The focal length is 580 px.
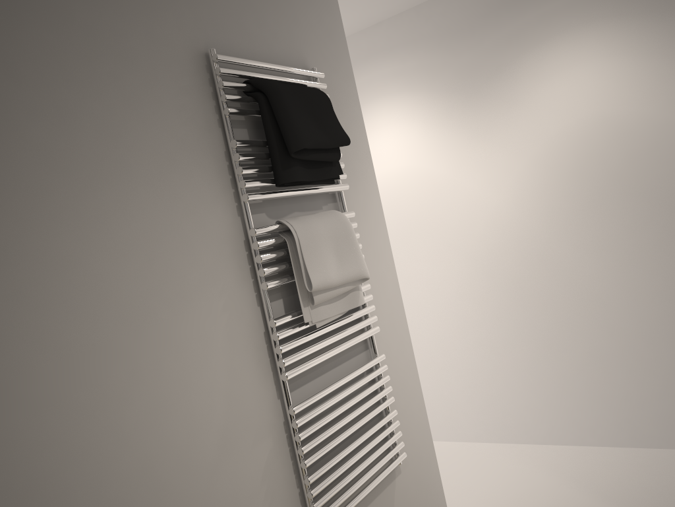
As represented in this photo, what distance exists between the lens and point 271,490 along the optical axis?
1.42 metres

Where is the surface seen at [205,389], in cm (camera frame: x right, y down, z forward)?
(-30, 35, 131)

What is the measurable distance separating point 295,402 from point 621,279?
203 centimetres

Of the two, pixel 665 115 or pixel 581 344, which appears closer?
pixel 665 115

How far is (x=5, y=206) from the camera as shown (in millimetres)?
1027

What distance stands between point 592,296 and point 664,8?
4.56ft

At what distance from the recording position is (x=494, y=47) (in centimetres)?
309

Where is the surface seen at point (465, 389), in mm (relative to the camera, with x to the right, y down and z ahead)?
(749, 908, 3431)

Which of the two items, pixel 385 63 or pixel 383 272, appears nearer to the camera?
pixel 383 272

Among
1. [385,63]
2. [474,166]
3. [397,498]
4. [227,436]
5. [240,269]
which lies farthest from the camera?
[385,63]

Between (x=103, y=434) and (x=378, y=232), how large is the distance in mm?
1174

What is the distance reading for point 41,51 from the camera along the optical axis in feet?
3.71

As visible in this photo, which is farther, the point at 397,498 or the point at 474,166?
the point at 474,166

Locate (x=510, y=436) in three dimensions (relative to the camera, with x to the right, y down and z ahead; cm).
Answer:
(98, 115, 331)

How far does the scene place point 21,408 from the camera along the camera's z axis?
99 centimetres

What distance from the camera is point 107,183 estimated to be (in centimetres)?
120

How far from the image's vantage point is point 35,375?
1.02 meters

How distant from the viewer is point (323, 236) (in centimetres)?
162

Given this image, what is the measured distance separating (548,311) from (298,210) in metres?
1.93

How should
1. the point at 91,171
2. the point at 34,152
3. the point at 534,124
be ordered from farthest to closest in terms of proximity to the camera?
the point at 534,124 > the point at 91,171 > the point at 34,152

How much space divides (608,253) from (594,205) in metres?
0.25

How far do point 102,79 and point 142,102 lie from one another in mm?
99

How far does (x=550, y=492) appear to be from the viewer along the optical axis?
2694mm
